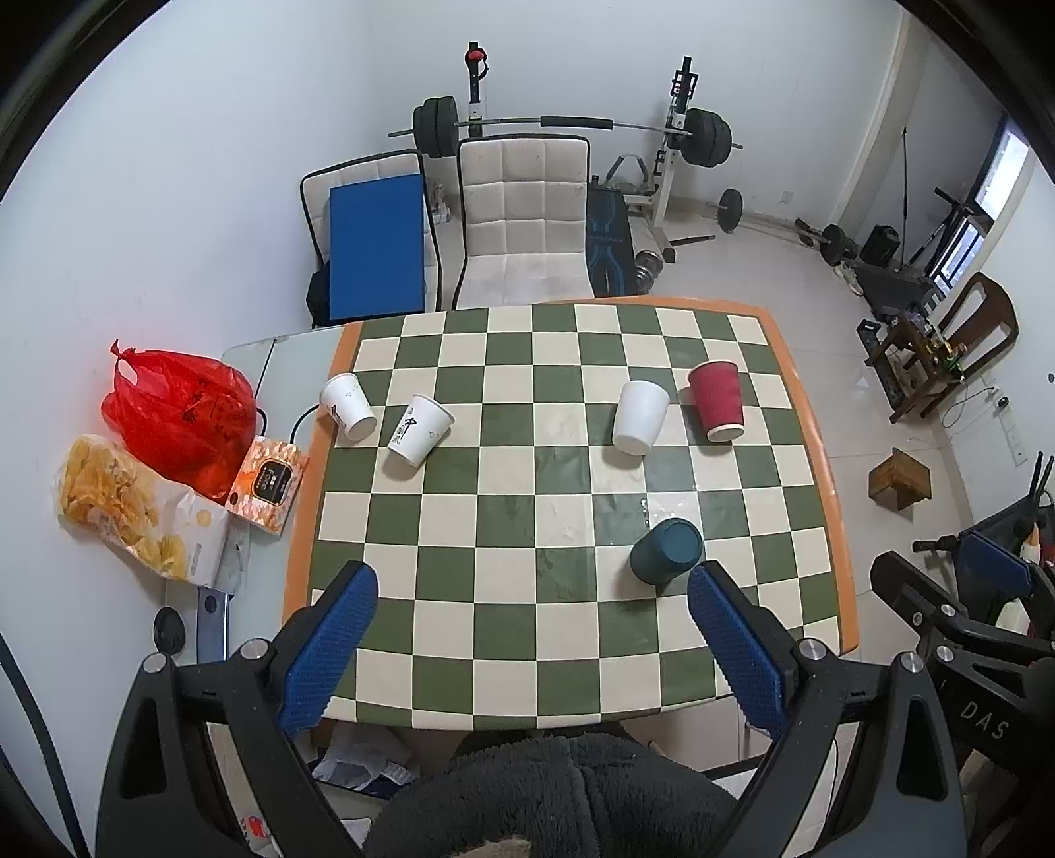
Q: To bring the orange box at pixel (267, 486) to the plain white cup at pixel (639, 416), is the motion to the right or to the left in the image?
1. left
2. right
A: 2. right
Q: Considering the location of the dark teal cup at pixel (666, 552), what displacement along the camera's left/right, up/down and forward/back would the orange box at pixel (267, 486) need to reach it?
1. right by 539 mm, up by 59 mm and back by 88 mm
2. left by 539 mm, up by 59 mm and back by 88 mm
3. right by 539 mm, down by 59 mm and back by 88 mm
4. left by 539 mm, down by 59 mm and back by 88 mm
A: 3. right by 539 mm, down by 59 mm and back by 88 mm
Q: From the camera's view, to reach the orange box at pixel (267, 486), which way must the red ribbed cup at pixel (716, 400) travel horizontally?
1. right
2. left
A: 2. left
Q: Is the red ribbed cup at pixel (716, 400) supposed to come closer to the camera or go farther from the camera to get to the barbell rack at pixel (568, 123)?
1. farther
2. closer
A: 1. farther
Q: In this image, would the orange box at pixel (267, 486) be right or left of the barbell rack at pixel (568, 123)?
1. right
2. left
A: 2. left
